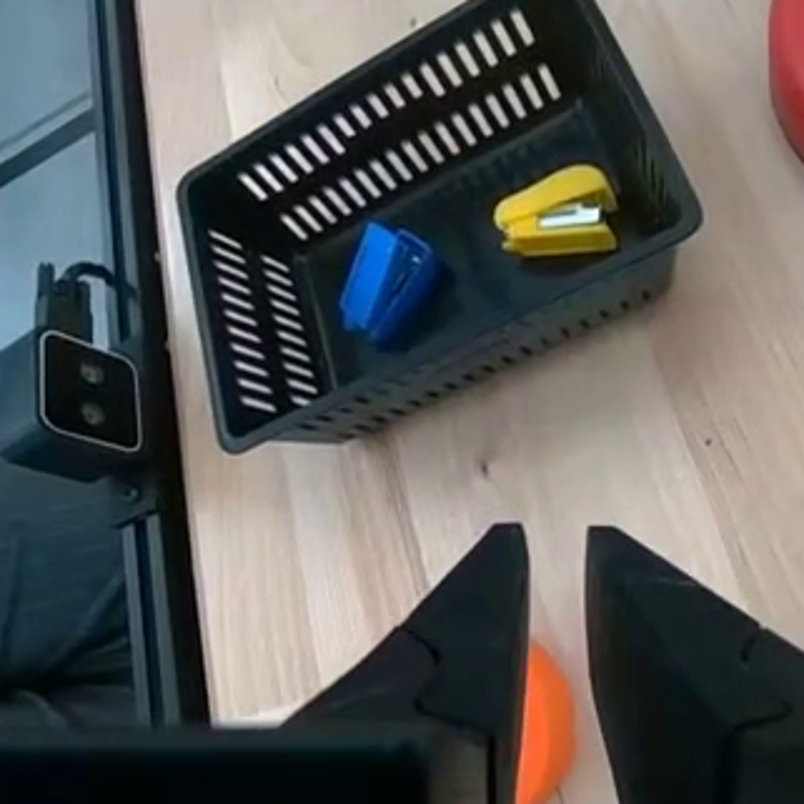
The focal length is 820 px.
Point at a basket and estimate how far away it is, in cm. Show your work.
Position in the image: (264, 351)
Opposite edges: (202, 327), (650, 103)
Apparent size = sqrt((650 - 202)^2 + (327 - 103)^2) = 501 px
Actual size: about 15.6 cm
Distance from the camera = focal length * actual size / apparent size = 820 * 15.6 / 501 = 25.5 cm
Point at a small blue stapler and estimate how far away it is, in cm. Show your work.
Position in the image: (394, 279)
Opposite edges: (363, 333), (412, 234)
Apparent size = sqrt((412 - 363)^2 + (333 - 234)^2) = 110 px
Actual size: about 3.8 cm
Distance from the camera = focal length * actual size / apparent size = 820 * 3.8 / 110 = 28.3 cm
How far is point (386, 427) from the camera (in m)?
0.291
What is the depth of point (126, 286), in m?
0.365
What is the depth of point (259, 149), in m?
0.283
